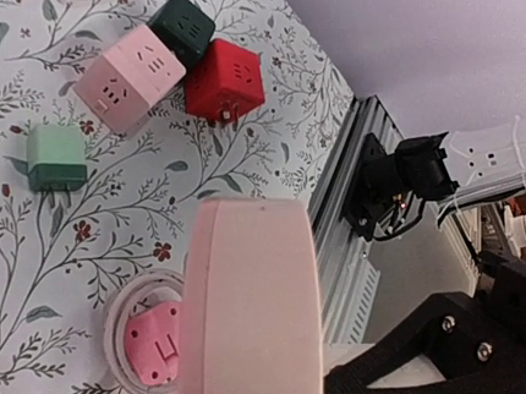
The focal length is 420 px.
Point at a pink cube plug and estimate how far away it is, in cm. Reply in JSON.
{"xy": [133, 74], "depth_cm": 30.2}
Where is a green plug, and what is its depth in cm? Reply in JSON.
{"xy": [55, 147], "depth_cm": 27.7}
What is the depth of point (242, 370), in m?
0.074
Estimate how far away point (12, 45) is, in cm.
29.4
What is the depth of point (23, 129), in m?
0.288
